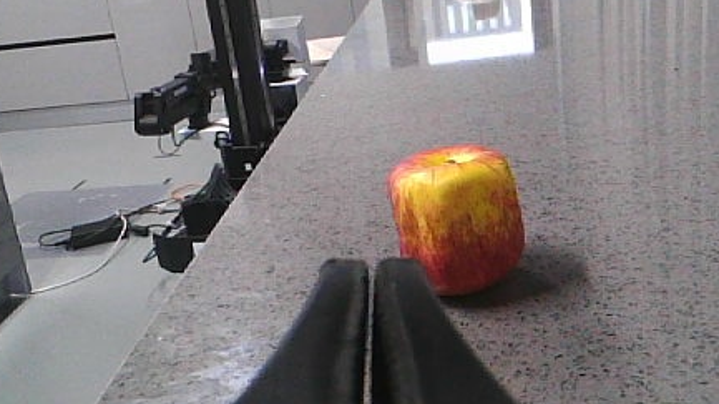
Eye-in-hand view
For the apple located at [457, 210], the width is 0.058 m.
